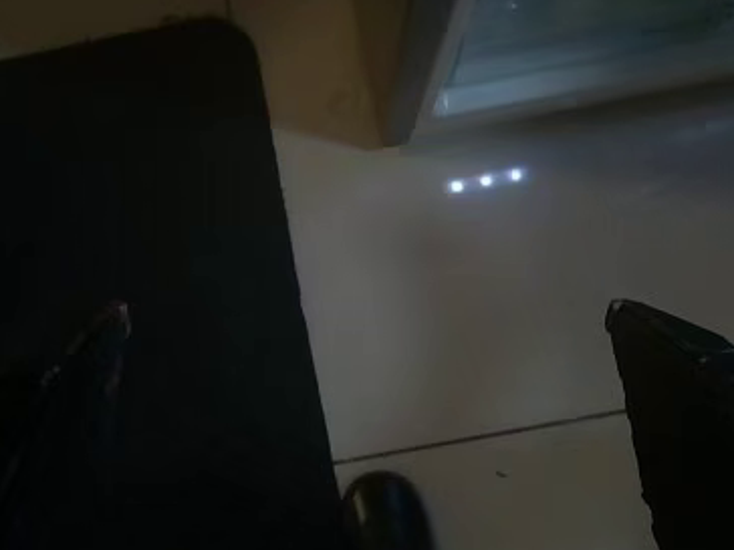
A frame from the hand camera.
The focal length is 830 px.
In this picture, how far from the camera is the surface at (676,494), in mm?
Roughly 94 mm from the viewpoint.

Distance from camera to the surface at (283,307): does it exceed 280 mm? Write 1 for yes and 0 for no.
1

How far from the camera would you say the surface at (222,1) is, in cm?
Maybe 67.6 cm.

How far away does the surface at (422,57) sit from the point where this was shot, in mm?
That's 434 mm.

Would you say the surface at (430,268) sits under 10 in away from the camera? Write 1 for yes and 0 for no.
0

